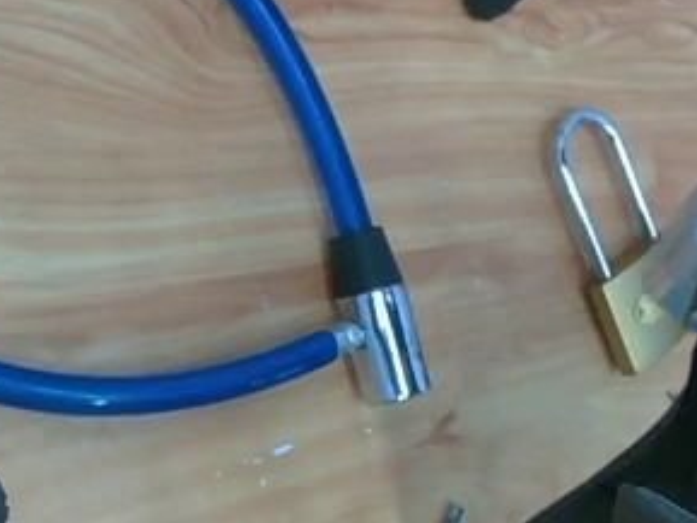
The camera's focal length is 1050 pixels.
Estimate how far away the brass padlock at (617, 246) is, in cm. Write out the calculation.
Actual size ≈ 11.8 cm
Opposite edges: (581, 110), (650, 366)
Size in pixels = √((650 − 581)² + (366 − 110)²) = 265 px
Distance from the camera = focal length × actual size / size in pixels = 1050 × 11.8 / 265 = 46.8 cm
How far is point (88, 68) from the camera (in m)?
0.320
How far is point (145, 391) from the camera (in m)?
0.311
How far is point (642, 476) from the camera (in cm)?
32.8
